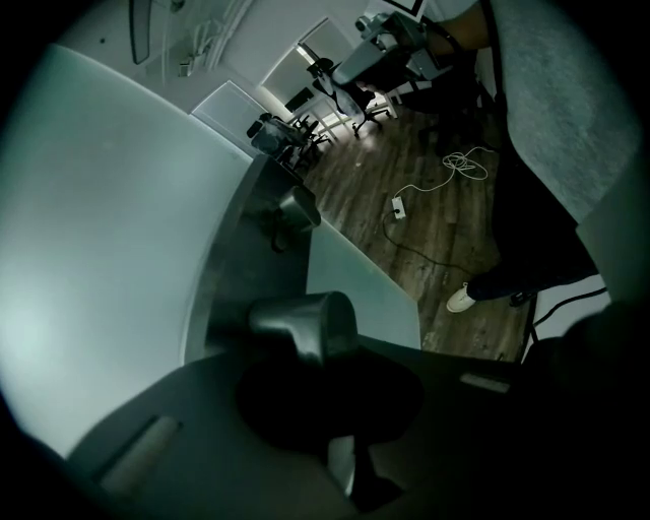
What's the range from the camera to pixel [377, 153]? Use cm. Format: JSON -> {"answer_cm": 156.7}
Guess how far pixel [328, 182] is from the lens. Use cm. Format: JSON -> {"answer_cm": 193.9}
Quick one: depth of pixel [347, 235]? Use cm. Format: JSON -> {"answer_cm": 138.9}
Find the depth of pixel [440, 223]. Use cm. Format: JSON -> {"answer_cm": 90.2}
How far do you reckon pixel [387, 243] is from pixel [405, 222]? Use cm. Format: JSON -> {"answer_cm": 21.1}
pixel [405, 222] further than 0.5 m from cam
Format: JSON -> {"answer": true}
